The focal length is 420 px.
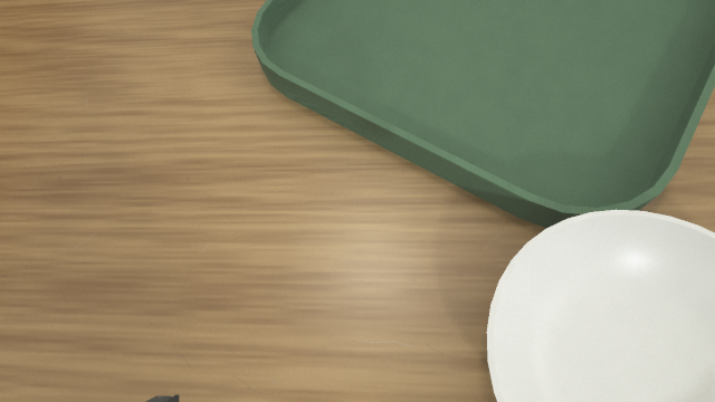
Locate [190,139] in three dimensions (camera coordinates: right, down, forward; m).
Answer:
(-0.126, -0.047, 0.313)

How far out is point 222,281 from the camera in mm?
261

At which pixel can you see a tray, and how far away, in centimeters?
(506, 89), 30.3 centimeters

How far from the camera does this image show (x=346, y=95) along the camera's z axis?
31.4 cm

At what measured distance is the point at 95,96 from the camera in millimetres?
342

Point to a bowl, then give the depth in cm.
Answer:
(607, 313), 22.8 cm

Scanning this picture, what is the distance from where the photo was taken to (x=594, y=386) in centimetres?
21.3

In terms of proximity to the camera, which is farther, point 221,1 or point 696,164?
point 221,1

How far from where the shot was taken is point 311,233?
0.886 ft

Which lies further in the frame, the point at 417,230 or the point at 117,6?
the point at 117,6

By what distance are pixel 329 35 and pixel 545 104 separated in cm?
17.9

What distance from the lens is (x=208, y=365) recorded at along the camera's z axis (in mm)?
239

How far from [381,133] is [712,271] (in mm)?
197

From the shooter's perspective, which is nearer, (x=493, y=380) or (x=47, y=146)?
(x=493, y=380)

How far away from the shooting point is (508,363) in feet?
0.68

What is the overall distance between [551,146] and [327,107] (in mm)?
155

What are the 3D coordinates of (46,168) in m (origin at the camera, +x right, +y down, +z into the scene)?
(-0.235, -0.025, 0.314)

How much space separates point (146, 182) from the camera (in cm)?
30.0

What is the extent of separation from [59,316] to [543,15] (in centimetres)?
40.8
